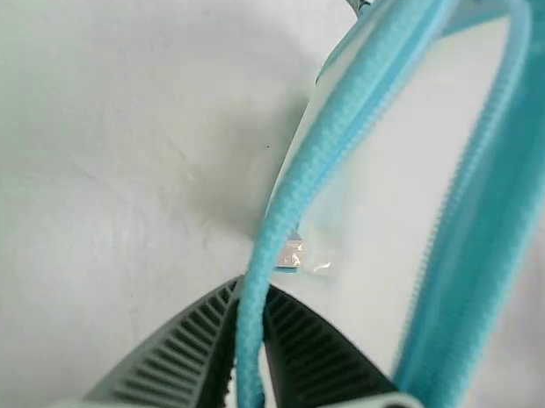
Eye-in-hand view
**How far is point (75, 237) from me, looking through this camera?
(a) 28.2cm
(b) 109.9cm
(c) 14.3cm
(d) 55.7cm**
(a)

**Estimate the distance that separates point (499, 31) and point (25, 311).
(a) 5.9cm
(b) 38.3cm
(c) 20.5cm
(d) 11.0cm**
(b)

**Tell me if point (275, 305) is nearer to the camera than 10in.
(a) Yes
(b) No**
(a)

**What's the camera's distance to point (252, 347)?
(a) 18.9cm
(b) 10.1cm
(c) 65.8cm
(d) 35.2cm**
(b)

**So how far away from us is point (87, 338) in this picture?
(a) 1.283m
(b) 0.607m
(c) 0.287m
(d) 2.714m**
(c)

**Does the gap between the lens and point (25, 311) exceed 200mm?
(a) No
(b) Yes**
(b)

